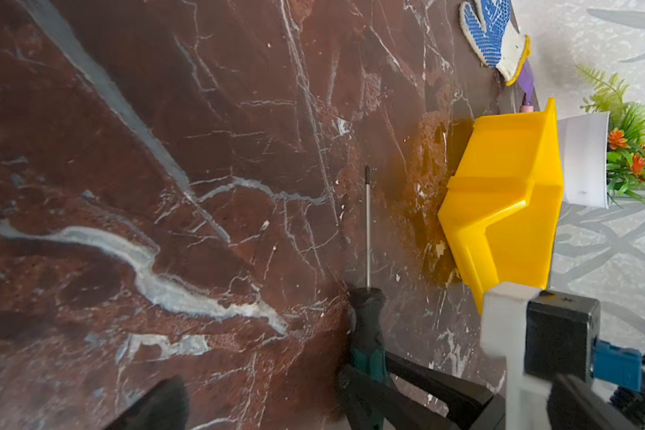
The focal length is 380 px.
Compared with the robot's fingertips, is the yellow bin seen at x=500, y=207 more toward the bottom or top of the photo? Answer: The yellow bin seen at x=500, y=207 is closer to the top edge than the robot's fingertips.
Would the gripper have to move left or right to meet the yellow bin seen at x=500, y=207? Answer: For the yellow bin seen at x=500, y=207, it's right.
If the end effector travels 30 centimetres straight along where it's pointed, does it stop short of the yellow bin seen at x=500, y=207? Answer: No.
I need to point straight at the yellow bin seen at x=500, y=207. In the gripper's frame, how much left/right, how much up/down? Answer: Shift 11.2 centimetres right and 7.0 centimetres down.
